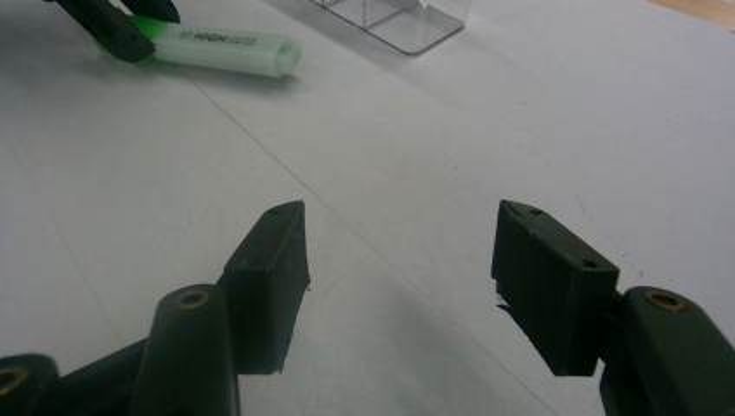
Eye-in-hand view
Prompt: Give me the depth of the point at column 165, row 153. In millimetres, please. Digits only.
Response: 187

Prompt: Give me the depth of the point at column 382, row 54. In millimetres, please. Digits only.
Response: 237

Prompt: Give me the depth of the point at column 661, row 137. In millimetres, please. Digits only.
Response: 197

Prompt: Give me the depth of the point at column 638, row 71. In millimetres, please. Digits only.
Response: 230

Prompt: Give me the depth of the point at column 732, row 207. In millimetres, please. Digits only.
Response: 172

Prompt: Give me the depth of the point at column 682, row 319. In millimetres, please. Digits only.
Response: 61

